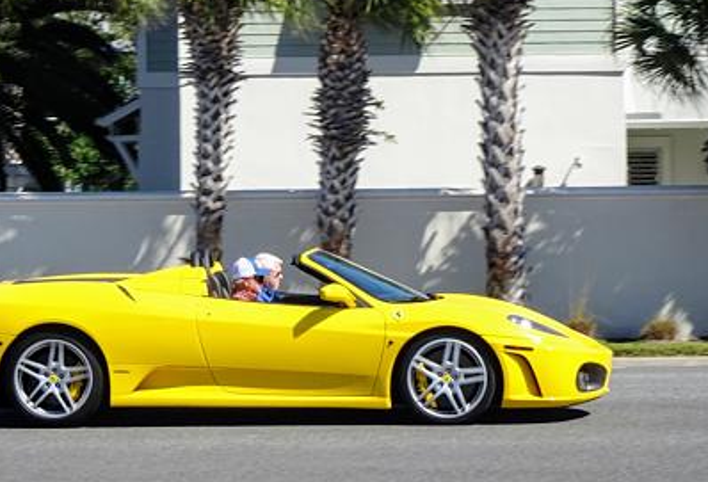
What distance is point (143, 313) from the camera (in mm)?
11071

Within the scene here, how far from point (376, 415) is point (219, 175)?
875 cm

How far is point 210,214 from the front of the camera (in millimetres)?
20028

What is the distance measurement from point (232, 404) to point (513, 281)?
9045 mm

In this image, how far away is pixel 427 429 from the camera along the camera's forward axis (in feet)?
36.1

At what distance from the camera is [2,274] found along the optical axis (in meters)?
20.3

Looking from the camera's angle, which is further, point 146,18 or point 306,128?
point 306,128

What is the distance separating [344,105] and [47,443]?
9.74 meters

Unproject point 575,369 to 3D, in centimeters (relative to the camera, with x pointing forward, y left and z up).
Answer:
(1110, -150, -87)

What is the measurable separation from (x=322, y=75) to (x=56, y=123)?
1045 cm

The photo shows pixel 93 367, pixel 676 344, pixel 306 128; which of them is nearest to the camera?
pixel 93 367

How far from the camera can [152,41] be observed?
2623 centimetres

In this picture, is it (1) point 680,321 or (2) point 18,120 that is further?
(2) point 18,120

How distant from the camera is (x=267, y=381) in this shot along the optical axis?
1105cm

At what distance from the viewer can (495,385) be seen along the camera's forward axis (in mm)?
11014

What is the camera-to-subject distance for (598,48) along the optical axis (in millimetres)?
25305

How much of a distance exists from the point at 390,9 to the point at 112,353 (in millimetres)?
8681

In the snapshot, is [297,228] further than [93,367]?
Yes

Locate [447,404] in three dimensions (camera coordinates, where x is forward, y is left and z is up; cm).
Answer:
(1111, -63, -112)

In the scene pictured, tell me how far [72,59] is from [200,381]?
17.4 metres

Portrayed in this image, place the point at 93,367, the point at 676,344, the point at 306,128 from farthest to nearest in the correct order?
the point at 306,128 → the point at 676,344 → the point at 93,367

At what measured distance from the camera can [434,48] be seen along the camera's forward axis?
25.3 metres

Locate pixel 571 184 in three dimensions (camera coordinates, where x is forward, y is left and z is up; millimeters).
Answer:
(25177, -3364, 883)
